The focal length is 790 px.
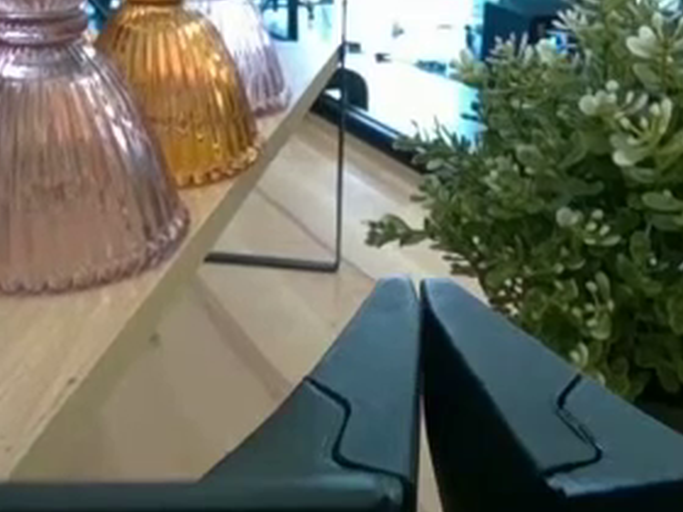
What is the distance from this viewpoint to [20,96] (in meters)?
0.190

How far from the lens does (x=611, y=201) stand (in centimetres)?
23.1

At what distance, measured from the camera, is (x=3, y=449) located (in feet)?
0.470

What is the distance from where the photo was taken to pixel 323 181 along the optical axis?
2.142 feet

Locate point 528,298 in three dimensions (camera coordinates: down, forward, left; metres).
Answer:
(0.013, 0.247, -0.058)

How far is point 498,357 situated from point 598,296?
16.1 centimetres

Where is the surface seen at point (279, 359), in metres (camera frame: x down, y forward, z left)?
(0.055, 0.433, 0.033)

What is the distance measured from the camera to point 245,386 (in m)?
0.410

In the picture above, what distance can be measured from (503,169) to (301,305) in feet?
0.817

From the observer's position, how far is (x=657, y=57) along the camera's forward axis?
0.210 m

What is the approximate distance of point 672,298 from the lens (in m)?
0.216

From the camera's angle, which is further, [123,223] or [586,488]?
[123,223]

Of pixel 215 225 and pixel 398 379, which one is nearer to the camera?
pixel 398 379

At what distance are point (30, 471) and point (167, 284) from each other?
0.225 feet

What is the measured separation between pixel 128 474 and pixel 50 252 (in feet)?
0.625

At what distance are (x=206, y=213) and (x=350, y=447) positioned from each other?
0.181 meters

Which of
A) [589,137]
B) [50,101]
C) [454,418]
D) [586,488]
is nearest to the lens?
[586,488]

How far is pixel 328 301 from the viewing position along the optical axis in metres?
0.486

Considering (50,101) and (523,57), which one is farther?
(523,57)

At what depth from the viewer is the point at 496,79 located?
0.879ft

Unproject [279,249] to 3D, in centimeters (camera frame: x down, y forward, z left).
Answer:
(-0.5, 53.9, 4.1)

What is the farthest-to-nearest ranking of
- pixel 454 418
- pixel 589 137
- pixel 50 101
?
1. pixel 589 137
2. pixel 50 101
3. pixel 454 418

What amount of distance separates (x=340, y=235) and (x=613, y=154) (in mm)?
346
